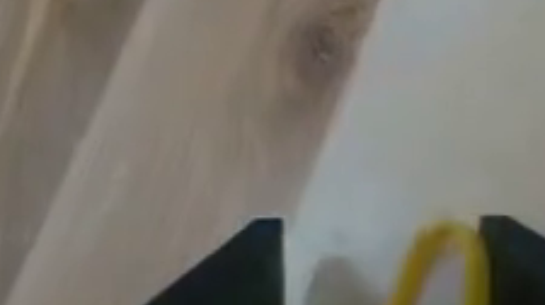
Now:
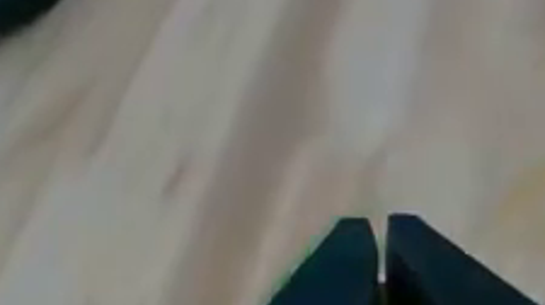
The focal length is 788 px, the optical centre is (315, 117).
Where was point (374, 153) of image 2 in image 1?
out of view
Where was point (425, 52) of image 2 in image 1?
out of view
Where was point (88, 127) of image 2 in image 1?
out of view
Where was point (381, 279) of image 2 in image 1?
on the gripper
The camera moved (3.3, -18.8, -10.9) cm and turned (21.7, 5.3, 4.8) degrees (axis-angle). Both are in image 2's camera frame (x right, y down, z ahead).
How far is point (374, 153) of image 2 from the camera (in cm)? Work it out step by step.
Match in image 1: out of view, so can't triangulate
Depth by eye ≈ 37.7 cm
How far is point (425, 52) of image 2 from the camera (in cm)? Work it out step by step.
Match in image 1: out of view, so can't triangulate
Depth by eye ≈ 40.7 cm
